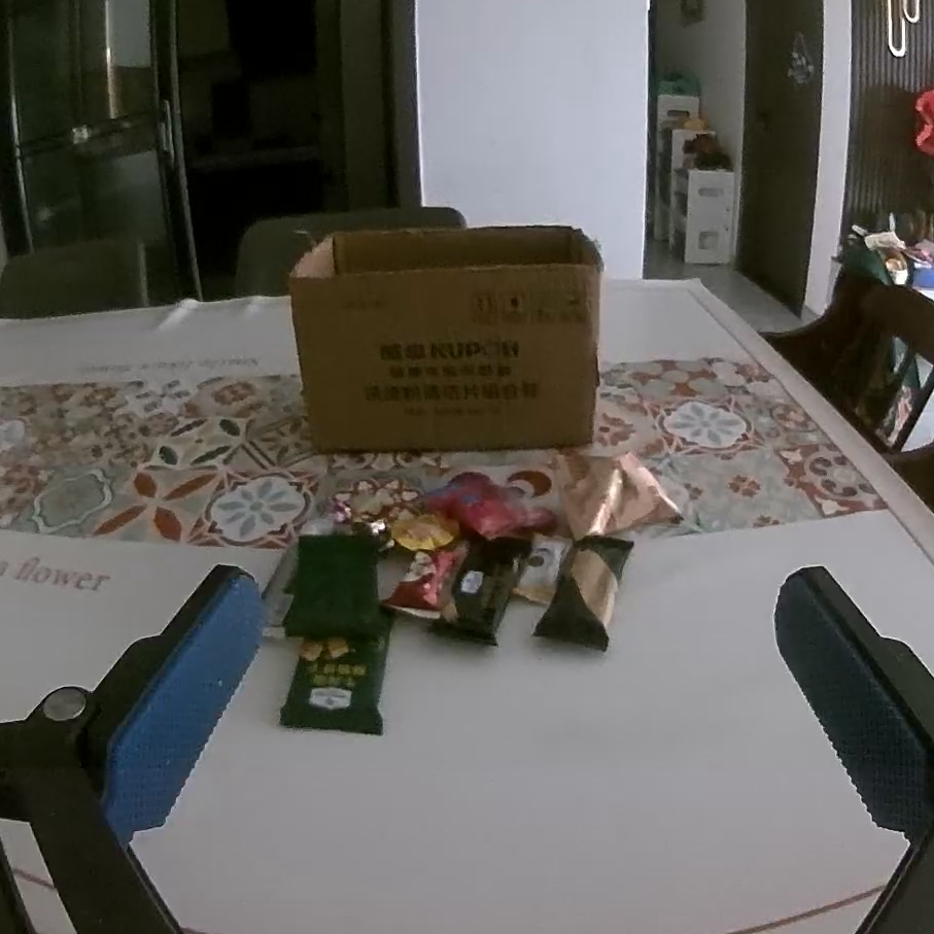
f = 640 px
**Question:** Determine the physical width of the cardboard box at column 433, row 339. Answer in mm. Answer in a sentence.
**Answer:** The width across the cardboard box at column 433, row 339 works out to 225mm.

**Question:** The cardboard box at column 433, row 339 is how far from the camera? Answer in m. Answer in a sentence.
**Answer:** The distance from the camera to the cardboard box at column 433, row 339 is 0.460m.

